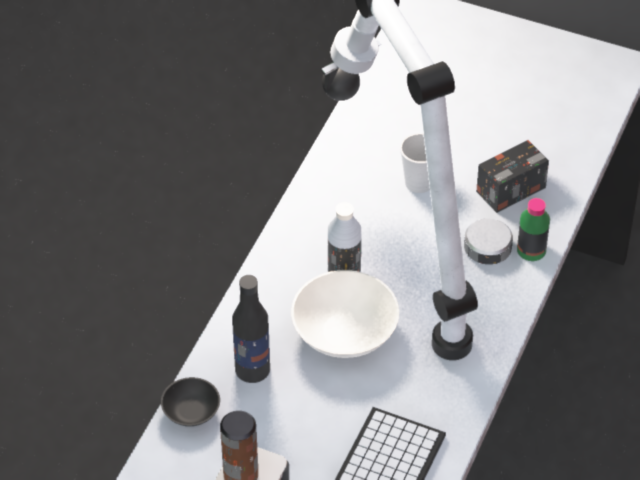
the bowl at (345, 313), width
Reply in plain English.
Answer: Somewhere near 0.18 m.
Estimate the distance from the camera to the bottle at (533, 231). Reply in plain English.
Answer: 3.47 m or so.
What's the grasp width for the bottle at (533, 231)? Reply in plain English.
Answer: Just about 0.05 m.
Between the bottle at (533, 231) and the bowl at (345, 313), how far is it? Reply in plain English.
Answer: They're about 0.36 m apart.
